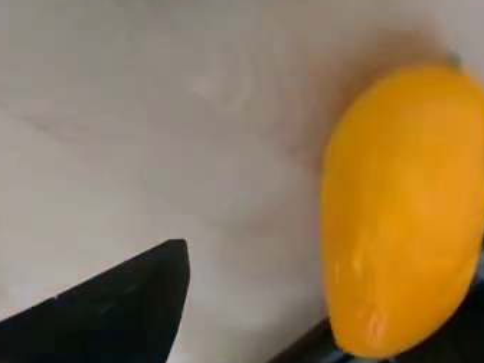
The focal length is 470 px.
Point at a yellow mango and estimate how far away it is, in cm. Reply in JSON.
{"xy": [405, 205], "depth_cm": 14.5}
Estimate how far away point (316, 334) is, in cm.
24.8
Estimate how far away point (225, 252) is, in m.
0.212
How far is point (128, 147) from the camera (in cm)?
17.6
